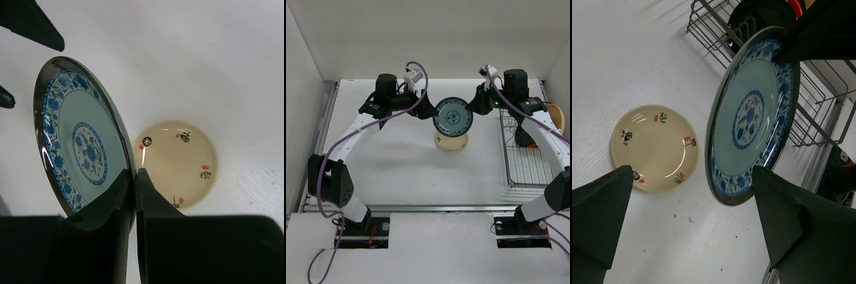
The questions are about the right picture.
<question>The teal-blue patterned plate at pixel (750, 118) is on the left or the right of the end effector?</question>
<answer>It's right for the teal-blue patterned plate at pixel (750, 118).</answer>
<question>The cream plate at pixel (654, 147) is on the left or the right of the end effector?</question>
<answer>It's left for the cream plate at pixel (654, 147).</answer>
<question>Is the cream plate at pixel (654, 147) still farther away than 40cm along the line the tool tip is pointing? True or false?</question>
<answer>False</answer>
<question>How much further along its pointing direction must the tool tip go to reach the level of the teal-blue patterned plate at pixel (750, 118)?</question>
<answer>0.071m along the approach axis.</answer>
